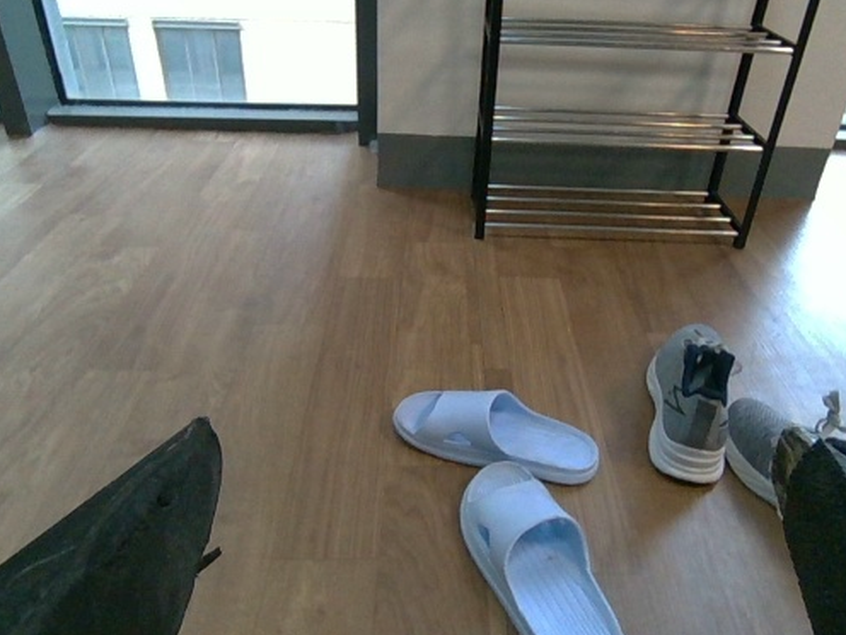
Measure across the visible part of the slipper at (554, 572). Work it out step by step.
Physical size ≈ 9.5 cm
Endpoints: (503, 604), (587, 552)
Apparent size = sqrt((587 - 503)^2 + (604 - 552)^2) = 99 px
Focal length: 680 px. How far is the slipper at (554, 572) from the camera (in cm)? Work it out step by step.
Depth = focal length * physical size / apparent size = 680 * 9.5 / 99 = 65.3 cm
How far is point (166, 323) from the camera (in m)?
1.004
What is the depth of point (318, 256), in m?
1.177
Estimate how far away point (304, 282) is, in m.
1.103
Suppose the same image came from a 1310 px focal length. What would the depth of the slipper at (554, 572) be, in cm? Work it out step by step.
Depth = focal length * physical size / apparent size = 1310 * 9.5 / 99 = 125.7 cm
